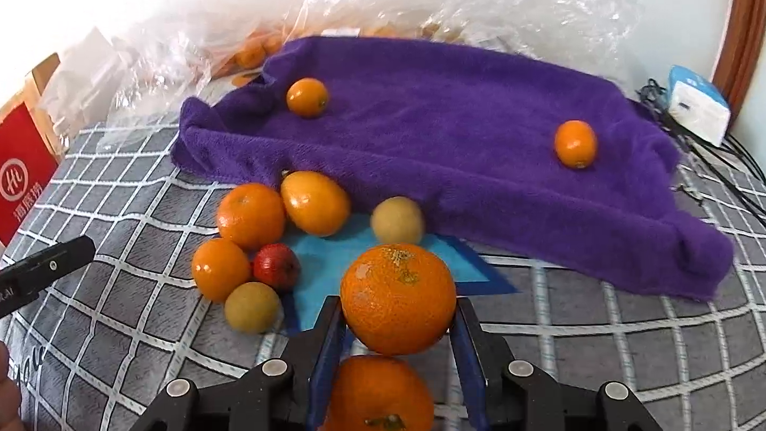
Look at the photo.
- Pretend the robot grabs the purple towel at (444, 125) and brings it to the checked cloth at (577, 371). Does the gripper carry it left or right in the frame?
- right
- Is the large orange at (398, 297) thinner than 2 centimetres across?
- nope
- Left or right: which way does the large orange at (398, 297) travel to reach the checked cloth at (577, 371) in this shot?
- right
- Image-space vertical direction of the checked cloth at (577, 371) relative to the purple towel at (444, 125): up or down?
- down
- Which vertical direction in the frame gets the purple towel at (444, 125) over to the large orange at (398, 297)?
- down
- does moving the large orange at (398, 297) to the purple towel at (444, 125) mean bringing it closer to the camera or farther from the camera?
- farther
